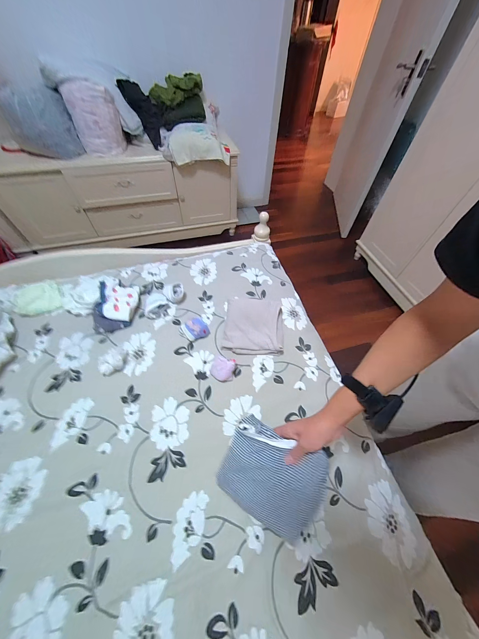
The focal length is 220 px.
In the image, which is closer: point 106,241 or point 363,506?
point 363,506

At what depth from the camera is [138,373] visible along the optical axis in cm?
69.2

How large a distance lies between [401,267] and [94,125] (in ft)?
6.452

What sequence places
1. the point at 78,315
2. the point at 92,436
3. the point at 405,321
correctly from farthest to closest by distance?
1. the point at 78,315
2. the point at 92,436
3. the point at 405,321

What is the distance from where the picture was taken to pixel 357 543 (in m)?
0.482

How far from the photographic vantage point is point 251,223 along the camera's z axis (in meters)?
1.987

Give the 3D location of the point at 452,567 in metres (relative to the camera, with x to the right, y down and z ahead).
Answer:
(0.740, 0.860, 0.775)

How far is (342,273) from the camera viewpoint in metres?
1.704

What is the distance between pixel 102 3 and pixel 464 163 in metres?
1.811

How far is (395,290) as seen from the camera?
153.0cm

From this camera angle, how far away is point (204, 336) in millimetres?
755

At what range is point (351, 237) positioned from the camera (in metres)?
1.895

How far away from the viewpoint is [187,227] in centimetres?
172.9

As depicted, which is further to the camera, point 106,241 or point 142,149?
point 106,241

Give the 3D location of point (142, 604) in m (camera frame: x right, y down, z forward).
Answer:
(-0.191, 0.560, 0.438)

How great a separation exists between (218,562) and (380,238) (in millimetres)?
1779

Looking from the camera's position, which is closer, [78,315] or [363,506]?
[363,506]

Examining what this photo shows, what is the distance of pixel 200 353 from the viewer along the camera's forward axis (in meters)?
0.731

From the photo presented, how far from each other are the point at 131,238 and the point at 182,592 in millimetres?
1817

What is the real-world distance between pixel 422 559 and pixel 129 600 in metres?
0.611

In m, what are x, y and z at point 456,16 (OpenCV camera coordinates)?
(1.059, -1.476, 1.087)

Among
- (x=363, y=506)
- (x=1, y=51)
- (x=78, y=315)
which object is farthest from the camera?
(x=1, y=51)

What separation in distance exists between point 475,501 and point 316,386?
1.324ft
